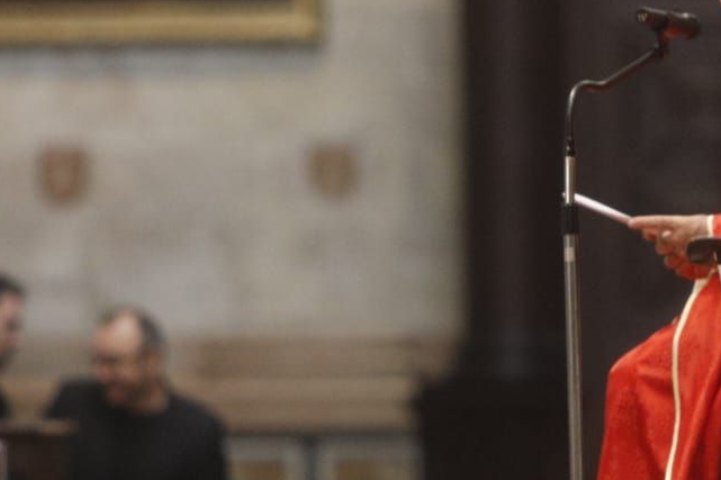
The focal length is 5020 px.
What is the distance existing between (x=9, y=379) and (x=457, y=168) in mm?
2125

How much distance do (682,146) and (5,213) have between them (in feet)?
10.3

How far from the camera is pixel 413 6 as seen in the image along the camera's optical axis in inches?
849

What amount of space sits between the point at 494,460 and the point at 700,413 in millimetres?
11246

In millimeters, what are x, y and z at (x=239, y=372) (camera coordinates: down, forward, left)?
(563, 21371, 515)

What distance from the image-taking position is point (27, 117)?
853 inches

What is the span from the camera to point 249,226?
2160cm

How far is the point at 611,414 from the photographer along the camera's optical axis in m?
9.37

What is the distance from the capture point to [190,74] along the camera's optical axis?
2161 cm

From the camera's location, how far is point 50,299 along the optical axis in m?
21.6

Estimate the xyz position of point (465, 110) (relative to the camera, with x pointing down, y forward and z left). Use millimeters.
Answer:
(-546, 21212, -441)

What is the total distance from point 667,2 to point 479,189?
1.29m

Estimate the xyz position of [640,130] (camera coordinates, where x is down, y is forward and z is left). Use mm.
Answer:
(-440, 20234, -1129)

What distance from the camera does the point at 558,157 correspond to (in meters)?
20.6

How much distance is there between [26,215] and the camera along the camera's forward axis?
71.0 ft

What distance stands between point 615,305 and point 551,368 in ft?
1.84

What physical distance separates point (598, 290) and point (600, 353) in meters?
0.25

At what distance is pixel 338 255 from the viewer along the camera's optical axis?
2152 centimetres
